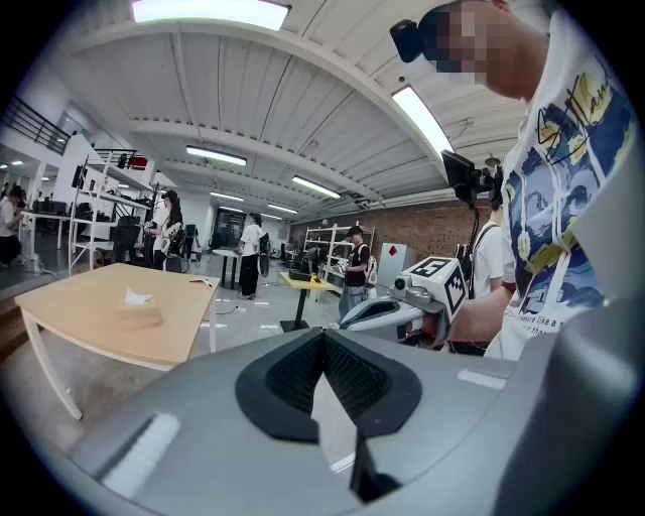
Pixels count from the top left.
Need the farther of the surface at <344, 119> and the surface at <373, 166> from the camera.
(A) the surface at <373, 166>
(B) the surface at <344, 119>
Answer: A
Let me know the depth of the surface at <297, 236>.
(A) 3.13 m
(B) 5.66 m
(C) 1.73 m
Answer: B
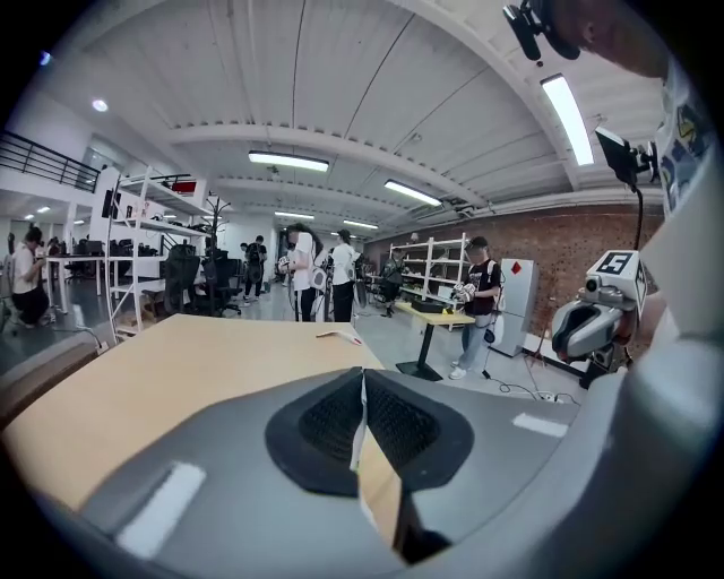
Need the farther of the surface at <453, 260> and the surface at <389, 215> from the camera.
(A) the surface at <389, 215>
(B) the surface at <453, 260>
Answer: A
Let me know the depth of the surface at <398, 348>.
(A) 0.51 m
(B) 2.33 m
(C) 1.09 m
Answer: B
